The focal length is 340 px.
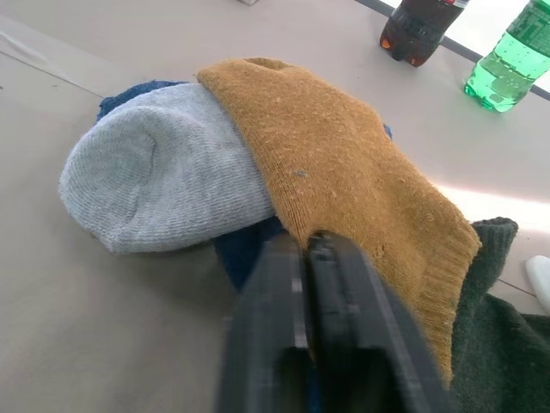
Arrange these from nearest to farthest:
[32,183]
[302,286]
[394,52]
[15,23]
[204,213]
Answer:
[302,286] < [204,213] < [32,183] < [15,23] < [394,52]

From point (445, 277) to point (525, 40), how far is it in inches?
13.46

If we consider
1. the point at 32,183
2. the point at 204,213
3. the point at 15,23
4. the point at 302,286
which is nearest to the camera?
the point at 302,286

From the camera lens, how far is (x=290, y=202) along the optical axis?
0.099m

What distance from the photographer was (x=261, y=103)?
12.4 centimetres

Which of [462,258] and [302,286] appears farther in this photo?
[462,258]

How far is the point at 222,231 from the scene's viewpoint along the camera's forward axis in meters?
0.107

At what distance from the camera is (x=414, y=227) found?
0.121 metres

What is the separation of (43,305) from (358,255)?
4.05 inches

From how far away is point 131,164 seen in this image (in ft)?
0.395

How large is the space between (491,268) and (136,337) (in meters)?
0.142

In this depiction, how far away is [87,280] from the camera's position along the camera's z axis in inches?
4.66

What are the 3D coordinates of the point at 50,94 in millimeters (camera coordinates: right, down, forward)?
(-112, -57, 170)

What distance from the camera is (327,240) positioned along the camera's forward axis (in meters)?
0.089

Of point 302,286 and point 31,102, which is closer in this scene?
point 302,286

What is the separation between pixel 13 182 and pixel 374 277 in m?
0.140

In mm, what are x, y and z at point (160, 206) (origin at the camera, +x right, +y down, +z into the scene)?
(-36, 0, 112)

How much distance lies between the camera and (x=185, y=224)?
0.105 metres

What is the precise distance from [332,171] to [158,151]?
0.061 metres

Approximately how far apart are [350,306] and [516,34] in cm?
40.3

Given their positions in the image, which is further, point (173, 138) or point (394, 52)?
point (394, 52)

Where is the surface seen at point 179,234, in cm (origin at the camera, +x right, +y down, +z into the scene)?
(-2.9, 0.9, 10.7)

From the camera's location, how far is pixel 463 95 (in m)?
0.389
